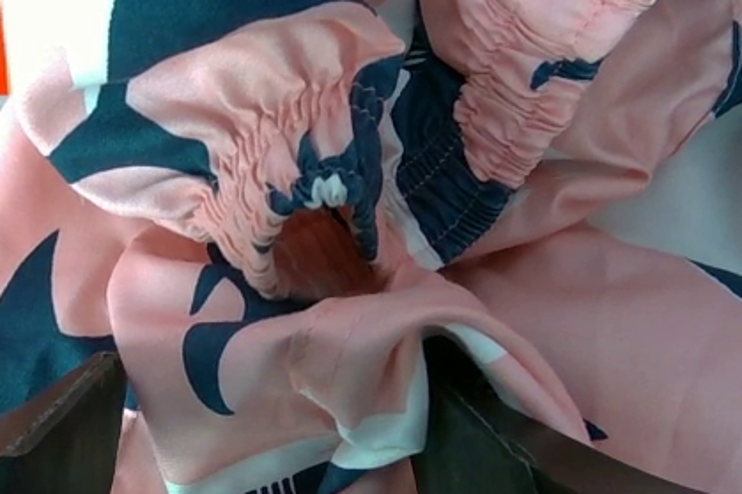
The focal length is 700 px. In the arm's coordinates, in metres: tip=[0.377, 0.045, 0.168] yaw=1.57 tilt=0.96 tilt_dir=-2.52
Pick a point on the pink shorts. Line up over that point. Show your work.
Pink shorts: pixel (280, 110)
Spot straight below the gripper: (261, 367)
Offset right in the picture ≈ 0.026 m
Offset up in the picture ≈ 0.051 m
Picture right, in the arm's axes = (cos(yaw), sin(yaw)) = (cos(1.57), sin(1.57)) = (0.001, 1.000)
Picture up, in the arm's axes = (-sin(yaw), cos(yaw)) = (-1.000, 0.001)
Move = offset right * picture right + offset up * picture up = 0.026 * (0.001, 1.000) + 0.051 * (-1.000, 0.001) = (-0.051, 0.026) m
Target = tip + move = (0.377, 0.045) + (-0.051, 0.026) = (0.326, 0.071) m
Length of the move = sqrt((-0.051)^2 + 0.026^2) = 0.057 m
Lined up before moving (within 0.02 m)? 0.057 >= 0.02, so no
